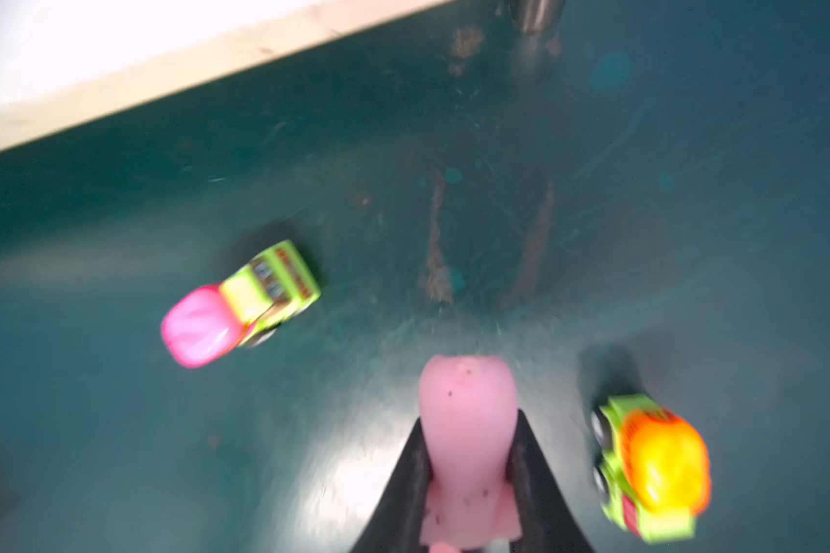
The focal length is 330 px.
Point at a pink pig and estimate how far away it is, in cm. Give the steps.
Location: (468, 405)
Opposite edges: (428, 453), (508, 451)
Size in pixels = sqrt((508 - 428)^2 + (453 - 451)^2) = 80 px
Physical size: about 1.9 cm
Distance from the camera = focal length * physical size / size in pixels = 330 * 1.9 / 80 = 7.8 cm
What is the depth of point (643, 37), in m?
0.151
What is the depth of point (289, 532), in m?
0.161
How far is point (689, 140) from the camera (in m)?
0.149
